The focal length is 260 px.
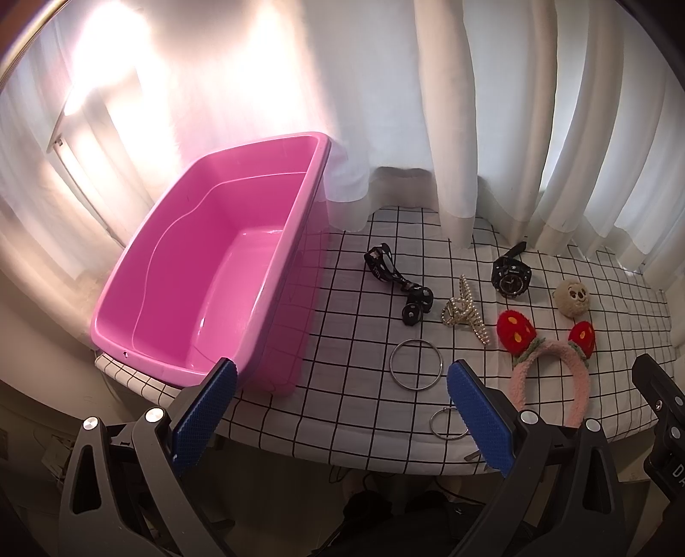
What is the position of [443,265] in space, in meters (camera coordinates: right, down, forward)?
(0.164, -0.032, 0.408)

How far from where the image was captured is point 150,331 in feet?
0.96

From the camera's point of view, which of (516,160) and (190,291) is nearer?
(516,160)

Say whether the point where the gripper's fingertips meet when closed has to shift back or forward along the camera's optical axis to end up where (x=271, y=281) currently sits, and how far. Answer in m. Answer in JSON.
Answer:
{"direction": "forward", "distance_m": 0.065}

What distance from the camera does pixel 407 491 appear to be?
2.533ft

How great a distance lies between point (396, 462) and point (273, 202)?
0.45 metres

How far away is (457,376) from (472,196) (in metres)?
0.33

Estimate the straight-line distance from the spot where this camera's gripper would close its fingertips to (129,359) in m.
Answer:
0.20

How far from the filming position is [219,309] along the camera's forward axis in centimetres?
40.9

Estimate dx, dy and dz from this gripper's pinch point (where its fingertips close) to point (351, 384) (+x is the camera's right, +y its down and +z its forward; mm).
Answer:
(11, 94, 196)

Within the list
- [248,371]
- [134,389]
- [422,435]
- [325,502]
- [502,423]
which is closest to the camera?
[502,423]

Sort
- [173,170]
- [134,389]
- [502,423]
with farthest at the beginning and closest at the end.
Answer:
1. [173,170]
2. [134,389]
3. [502,423]

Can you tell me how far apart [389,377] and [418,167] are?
1.152 ft

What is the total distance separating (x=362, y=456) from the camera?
0.886 feet

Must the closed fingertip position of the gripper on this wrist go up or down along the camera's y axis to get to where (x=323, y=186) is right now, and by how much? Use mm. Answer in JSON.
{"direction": "up", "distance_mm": 185}

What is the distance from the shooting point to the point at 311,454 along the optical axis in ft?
0.91

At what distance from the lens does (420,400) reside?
30.3 cm

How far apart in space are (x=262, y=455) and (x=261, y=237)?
0.94 m

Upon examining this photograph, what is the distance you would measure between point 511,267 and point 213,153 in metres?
0.51

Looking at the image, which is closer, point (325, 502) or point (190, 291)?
point (190, 291)

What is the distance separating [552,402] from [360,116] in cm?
50.4

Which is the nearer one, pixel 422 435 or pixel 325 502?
pixel 422 435

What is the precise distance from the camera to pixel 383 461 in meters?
0.26

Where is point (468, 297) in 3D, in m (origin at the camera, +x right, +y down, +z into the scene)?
(0.178, 0.018, 0.342)

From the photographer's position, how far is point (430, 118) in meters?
0.29

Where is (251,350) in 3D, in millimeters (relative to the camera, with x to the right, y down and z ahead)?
(-62, 44, 166)

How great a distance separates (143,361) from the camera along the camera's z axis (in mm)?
169
